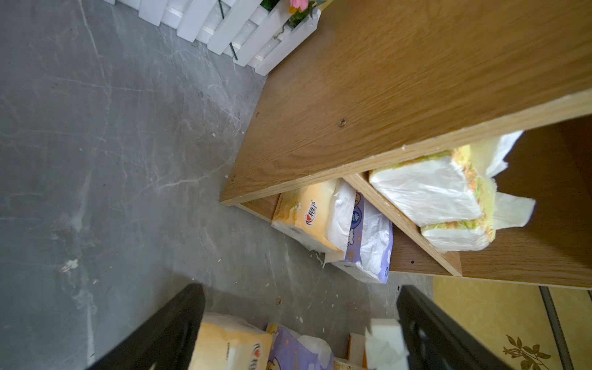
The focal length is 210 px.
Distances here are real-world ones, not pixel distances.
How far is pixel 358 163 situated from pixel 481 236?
147 mm

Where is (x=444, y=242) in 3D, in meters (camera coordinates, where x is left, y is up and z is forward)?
(-0.142, -0.058, 0.200)

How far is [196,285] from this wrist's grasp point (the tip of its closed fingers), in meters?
0.046

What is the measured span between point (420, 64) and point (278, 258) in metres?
0.254

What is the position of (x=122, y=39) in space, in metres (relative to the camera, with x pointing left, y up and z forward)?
(0.173, 0.130, 0.203)

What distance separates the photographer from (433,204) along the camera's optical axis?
14.8 cm

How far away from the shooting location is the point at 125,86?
19.8 cm

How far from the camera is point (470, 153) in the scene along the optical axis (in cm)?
11.4

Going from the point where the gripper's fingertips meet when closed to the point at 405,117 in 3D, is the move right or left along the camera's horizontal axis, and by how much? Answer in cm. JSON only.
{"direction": "right", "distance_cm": 5.7}

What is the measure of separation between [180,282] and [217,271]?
3.7cm

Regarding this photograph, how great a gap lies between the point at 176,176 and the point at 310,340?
0.235 metres

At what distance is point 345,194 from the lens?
28.1 centimetres

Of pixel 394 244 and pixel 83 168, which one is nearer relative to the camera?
pixel 83 168

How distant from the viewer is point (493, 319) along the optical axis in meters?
0.646

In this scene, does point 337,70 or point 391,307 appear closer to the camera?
point 337,70

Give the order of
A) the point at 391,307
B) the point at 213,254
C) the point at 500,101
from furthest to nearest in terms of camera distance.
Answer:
the point at 391,307 → the point at 213,254 → the point at 500,101

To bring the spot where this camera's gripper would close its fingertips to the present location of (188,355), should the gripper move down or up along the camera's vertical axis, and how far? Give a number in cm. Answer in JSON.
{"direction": "down", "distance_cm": 1.8}

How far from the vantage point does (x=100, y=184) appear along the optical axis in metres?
0.173

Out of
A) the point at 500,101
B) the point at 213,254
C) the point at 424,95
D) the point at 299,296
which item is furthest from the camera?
the point at 299,296

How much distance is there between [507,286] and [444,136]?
3.029 ft

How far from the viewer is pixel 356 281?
1.345ft

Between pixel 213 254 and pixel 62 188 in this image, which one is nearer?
pixel 62 188

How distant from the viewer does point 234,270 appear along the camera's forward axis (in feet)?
0.785

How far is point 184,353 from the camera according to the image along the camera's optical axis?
0.270ft

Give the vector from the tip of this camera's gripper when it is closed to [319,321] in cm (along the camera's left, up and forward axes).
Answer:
(-3.4, -15.4, 22.4)

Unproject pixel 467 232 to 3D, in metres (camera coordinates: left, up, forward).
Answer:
(-0.140, -0.041, 0.170)

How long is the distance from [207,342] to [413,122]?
207mm
